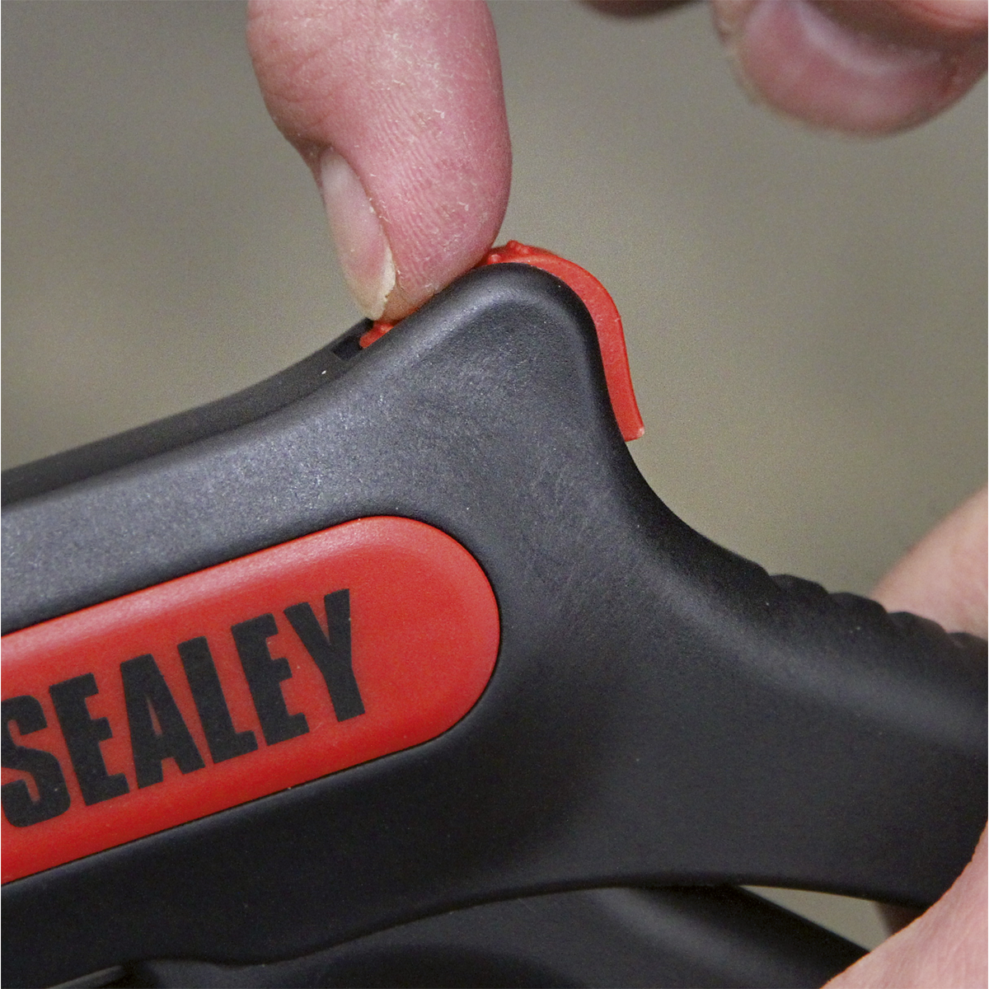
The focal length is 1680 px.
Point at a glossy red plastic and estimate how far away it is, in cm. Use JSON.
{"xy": [597, 313], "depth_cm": 12.8}
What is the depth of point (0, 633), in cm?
11.8
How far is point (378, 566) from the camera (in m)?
0.122
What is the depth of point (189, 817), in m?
0.124
